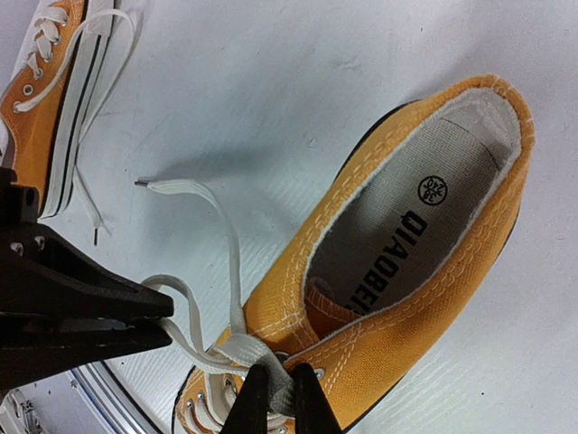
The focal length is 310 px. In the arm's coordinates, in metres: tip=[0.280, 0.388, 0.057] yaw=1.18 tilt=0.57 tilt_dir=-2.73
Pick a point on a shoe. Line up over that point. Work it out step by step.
Shoe: pixel (394, 250)
Where the gripper would land: (289, 373)
Error right in the picture ≈ 0.028 m
Error up in the picture ≈ 0.037 m
Picture right, in the arm's axes = (cos(yaw), sin(yaw)) = (cos(1.18), sin(1.18)) = (0.381, 0.925)
Picture up, in the arm's axes = (-sin(yaw), cos(yaw)) = (-0.925, 0.381)
Move = error right * picture right + error up * picture up = 0.028 * (0.381, 0.925) + 0.037 * (-0.925, 0.381) = (-0.024, 0.040) m
New position = tip + move = (0.280, 0.388) + (-0.024, 0.040) = (0.256, 0.428) m
Length of the move = sqrt((-0.024)^2 + 0.040^2) = 0.047 m
Lined up to begin with (within 0.02 m)? 0.047 >= 0.02, so no
